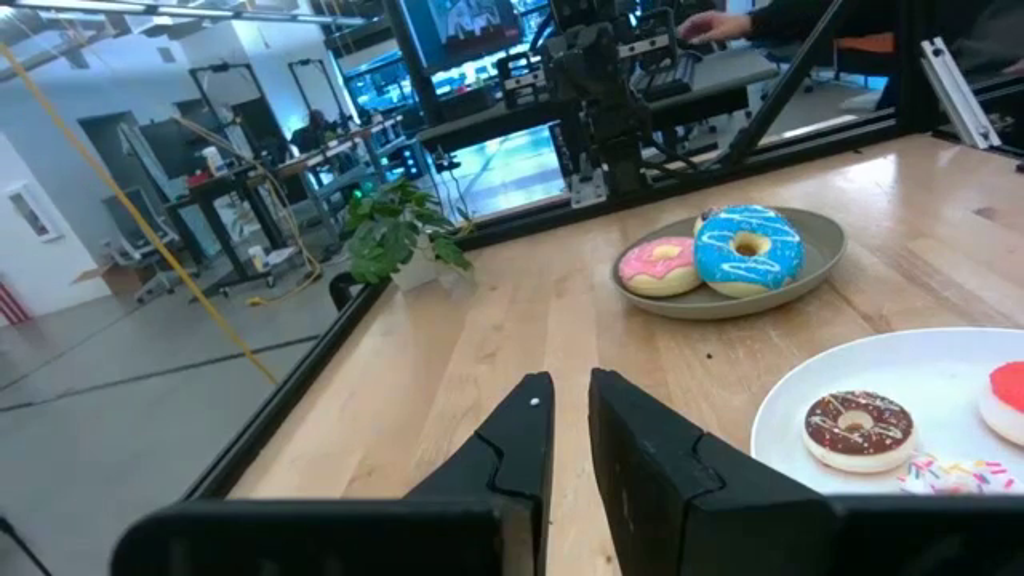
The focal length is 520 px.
- Looking from the camera, on which side of the pink donut at 656,264 would you find the brown mini donut at 858,426, left or right?
- Right.
- Between the claim that the pink donut at 656,264 is further left than the brown mini donut at 858,426 and the claim that the brown mini donut at 858,426 is further left than the pink donut at 656,264, which is correct, the second claim or the first claim?
- The first claim.
- Counting pixel columns from the left edge, does the blue mini donut at 748,250 come after the middle column?
- Yes.
